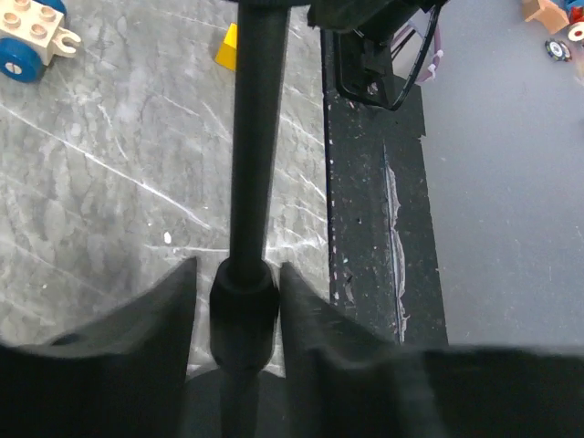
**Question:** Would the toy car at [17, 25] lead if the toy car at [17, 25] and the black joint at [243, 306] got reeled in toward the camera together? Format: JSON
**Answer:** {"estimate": "no"}

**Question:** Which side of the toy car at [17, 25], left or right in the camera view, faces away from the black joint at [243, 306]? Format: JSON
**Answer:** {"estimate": "left"}

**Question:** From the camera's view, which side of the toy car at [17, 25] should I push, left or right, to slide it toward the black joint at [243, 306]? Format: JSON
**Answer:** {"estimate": "left"}

